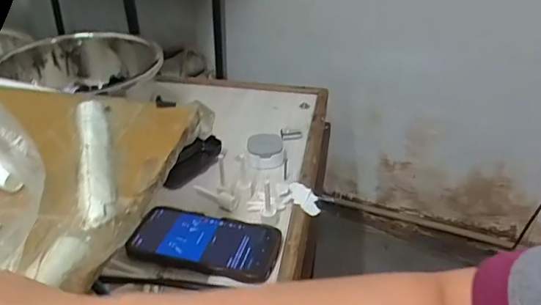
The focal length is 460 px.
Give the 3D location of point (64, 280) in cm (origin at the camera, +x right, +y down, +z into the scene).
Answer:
(-12.5, 7.8, 27.9)

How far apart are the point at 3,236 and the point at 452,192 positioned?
4.497ft

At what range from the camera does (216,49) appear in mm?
1538

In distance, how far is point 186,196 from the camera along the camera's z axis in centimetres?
60.9

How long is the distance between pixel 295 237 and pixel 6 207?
0.965 feet

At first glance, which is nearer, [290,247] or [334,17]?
[290,247]

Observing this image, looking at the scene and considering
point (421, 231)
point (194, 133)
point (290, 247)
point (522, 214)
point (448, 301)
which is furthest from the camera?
point (421, 231)

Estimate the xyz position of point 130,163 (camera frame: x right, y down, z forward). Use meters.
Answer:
(-0.122, 0.010, 0.397)

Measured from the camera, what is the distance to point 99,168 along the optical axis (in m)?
0.37

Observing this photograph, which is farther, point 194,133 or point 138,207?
point 194,133

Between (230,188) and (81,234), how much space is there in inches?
11.64

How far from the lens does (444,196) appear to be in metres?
1.47

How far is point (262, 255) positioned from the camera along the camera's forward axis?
1.654 ft

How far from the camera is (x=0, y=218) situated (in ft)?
1.14

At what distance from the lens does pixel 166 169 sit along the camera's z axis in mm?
398

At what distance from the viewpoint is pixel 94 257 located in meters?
0.30

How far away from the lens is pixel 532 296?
0.23 m

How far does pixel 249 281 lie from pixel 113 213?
201mm

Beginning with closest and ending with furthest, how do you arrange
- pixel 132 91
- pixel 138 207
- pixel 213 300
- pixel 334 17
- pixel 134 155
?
pixel 213 300
pixel 138 207
pixel 134 155
pixel 132 91
pixel 334 17

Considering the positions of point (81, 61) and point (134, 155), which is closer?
point (134, 155)

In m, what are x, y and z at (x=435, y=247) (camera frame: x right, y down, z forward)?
(0.566, 0.327, 1.574)

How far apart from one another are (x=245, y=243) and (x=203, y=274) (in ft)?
0.19

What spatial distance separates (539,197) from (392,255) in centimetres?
51.0
